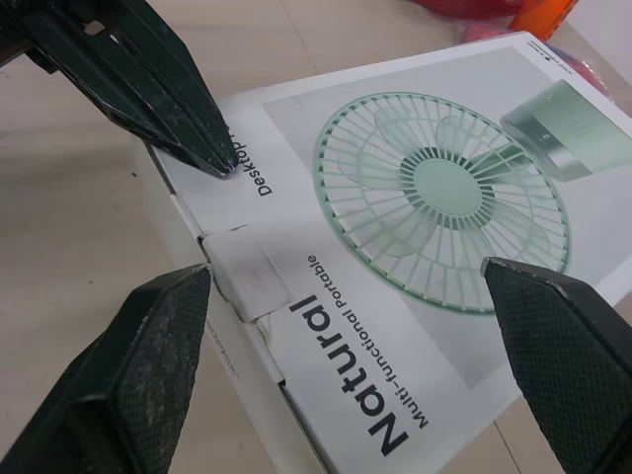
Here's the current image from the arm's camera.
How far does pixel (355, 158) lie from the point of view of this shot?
15.1 cm
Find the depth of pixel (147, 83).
11.7 cm
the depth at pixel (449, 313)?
12.3 cm
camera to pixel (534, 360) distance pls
7.9 cm
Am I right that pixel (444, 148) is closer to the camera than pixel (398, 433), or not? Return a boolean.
false
